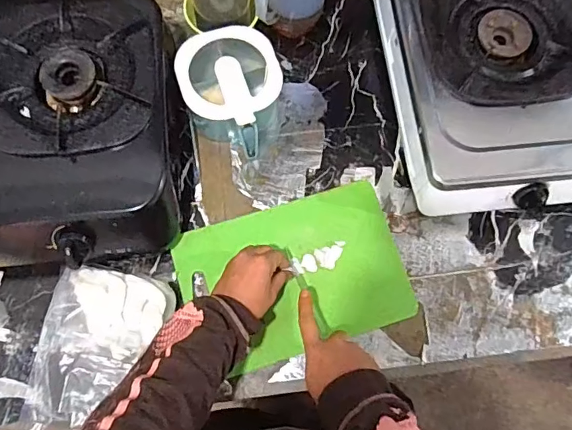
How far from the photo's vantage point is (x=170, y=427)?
429mm

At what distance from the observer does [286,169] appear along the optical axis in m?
0.716

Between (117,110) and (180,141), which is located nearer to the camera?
(117,110)

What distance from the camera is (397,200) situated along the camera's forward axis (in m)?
0.709

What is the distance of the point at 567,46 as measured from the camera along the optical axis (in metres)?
0.644

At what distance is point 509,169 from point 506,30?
201mm

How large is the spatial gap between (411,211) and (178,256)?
13.36 inches

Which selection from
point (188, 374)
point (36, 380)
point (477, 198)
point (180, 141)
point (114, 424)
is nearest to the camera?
point (114, 424)

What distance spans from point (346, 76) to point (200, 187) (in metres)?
0.293

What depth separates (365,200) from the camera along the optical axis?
0.696 metres

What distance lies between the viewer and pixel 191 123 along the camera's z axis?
0.727 metres

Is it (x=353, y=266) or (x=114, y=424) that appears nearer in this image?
(x=114, y=424)

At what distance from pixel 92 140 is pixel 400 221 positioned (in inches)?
16.90

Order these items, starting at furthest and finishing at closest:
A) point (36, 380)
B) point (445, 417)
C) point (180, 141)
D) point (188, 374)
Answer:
point (445, 417) > point (180, 141) > point (36, 380) > point (188, 374)

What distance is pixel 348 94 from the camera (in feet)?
2.497

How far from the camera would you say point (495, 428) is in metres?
1.428

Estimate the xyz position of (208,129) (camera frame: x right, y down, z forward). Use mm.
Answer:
(-117, -129, 729)

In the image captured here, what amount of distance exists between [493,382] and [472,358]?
3.123 ft

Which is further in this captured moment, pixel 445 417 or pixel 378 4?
pixel 445 417

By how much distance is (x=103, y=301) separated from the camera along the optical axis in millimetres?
614

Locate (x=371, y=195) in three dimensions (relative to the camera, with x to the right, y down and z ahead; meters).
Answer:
(0.124, -0.028, 0.700)

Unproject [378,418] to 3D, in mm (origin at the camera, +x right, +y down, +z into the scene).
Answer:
(88, 193, 460)

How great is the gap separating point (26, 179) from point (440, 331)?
916 mm
